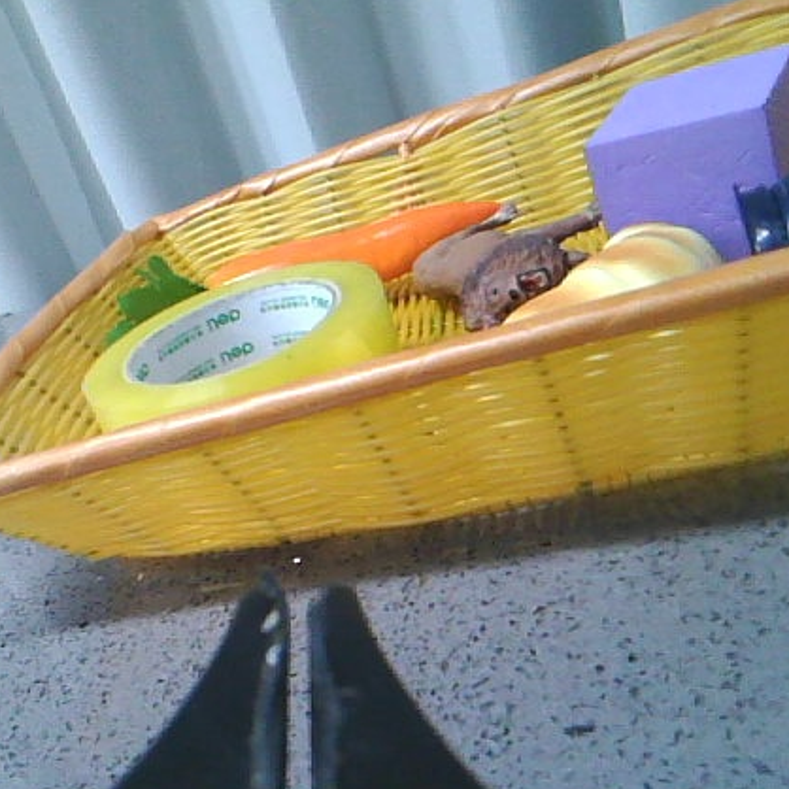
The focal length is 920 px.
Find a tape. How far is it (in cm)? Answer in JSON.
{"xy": [238, 342], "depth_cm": 36.9}
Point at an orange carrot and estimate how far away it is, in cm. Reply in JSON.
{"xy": [357, 244], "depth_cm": 42.6}
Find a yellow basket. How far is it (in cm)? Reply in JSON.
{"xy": [470, 423], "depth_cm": 23.0}
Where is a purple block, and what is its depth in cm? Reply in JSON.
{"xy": [697, 136], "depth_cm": 31.5}
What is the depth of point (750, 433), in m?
0.228
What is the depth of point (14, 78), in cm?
68.4
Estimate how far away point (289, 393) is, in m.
0.223
